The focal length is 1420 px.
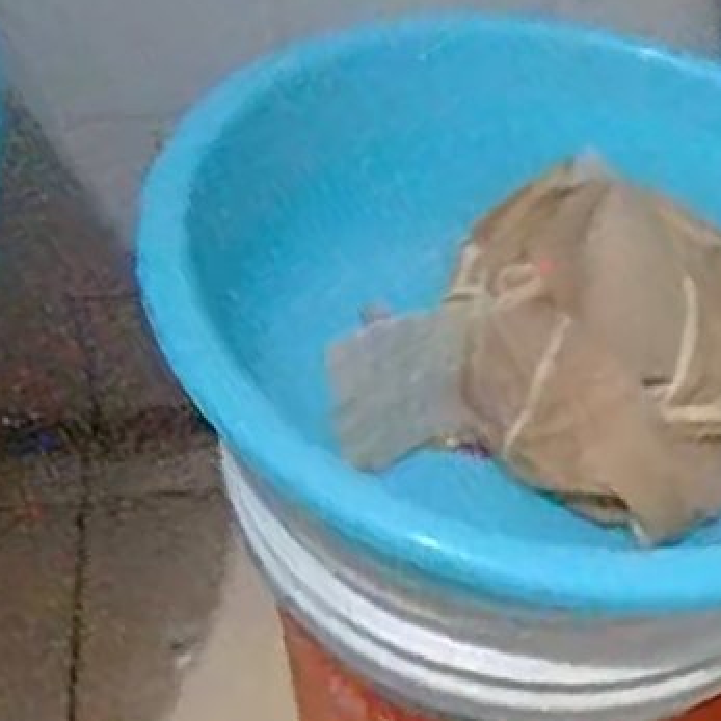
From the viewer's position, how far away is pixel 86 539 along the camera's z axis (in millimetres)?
898

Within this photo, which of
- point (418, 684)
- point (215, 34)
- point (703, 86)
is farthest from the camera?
point (215, 34)

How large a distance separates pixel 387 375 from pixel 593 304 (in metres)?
0.11

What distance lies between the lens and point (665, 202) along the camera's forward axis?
2.316 ft

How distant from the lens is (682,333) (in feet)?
2.15

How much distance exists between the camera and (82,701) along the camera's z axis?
0.93m

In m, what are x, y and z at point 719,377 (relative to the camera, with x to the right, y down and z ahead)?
(0.165, 0.007, 0.649)

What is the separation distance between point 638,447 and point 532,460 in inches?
1.85

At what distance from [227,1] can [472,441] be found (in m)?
0.31

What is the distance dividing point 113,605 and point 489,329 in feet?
1.32

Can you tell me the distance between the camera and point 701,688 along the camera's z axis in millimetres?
599

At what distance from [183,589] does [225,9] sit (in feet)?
1.20

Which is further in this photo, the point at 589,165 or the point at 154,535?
the point at 154,535

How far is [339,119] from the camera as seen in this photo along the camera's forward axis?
2.152 feet

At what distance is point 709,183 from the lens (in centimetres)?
70.0

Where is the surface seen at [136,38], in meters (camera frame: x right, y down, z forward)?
(-0.131, -0.189, 0.826)

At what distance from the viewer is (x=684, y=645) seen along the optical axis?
0.57 m

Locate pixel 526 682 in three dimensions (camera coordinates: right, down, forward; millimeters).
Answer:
(67, 130, 579)

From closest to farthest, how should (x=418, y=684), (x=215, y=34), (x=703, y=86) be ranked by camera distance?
(x=418, y=684)
(x=703, y=86)
(x=215, y=34)

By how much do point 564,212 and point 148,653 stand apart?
422mm

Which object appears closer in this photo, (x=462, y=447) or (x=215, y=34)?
(x=462, y=447)

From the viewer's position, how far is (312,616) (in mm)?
606
